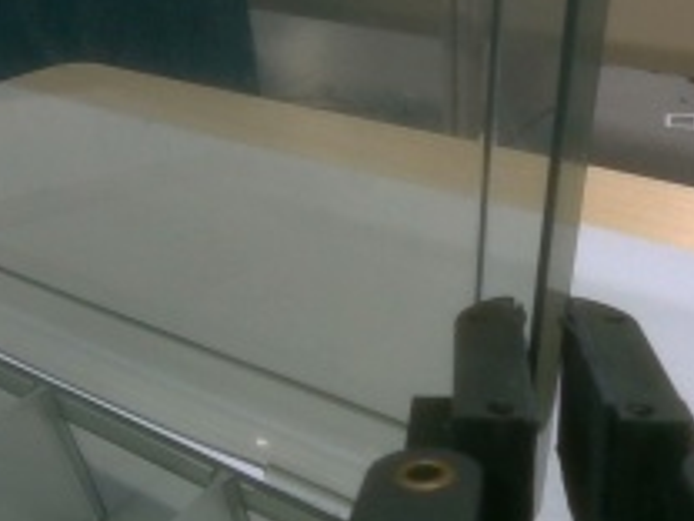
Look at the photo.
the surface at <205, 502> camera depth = 0.103 metres
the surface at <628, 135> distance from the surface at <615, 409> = 2.074 metres
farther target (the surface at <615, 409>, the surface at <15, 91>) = the surface at <15, 91>
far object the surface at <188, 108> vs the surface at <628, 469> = the surface at <188, 108>
